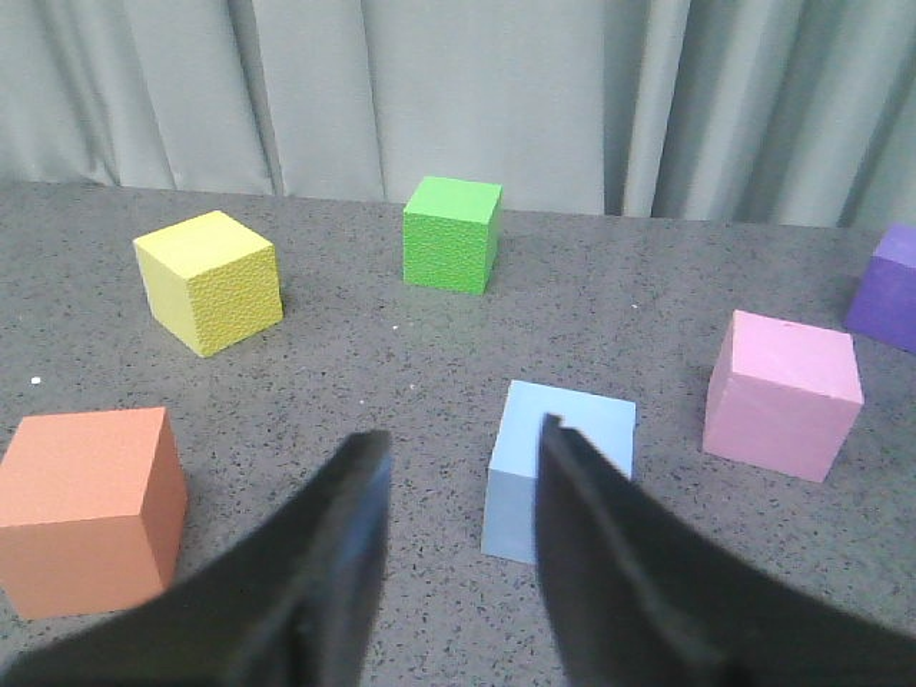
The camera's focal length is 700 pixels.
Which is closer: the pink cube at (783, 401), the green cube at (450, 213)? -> the pink cube
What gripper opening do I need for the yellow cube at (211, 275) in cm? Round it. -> roughly 9 cm
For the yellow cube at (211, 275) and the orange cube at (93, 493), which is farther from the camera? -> the yellow cube
